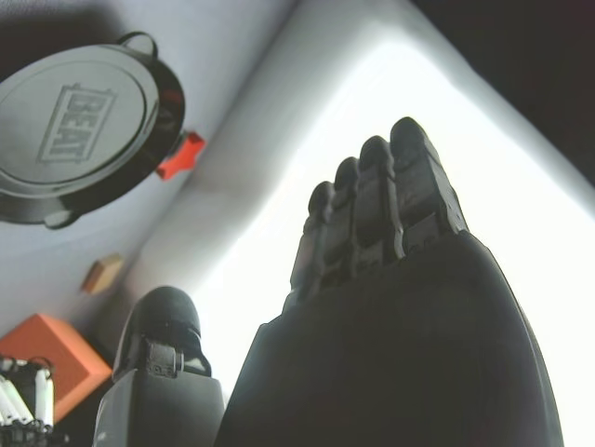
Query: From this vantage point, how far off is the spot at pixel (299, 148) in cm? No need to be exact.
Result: 37 centimetres
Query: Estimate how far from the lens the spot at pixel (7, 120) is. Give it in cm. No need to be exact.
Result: 18 centimetres
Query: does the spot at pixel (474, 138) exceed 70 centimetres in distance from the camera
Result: No
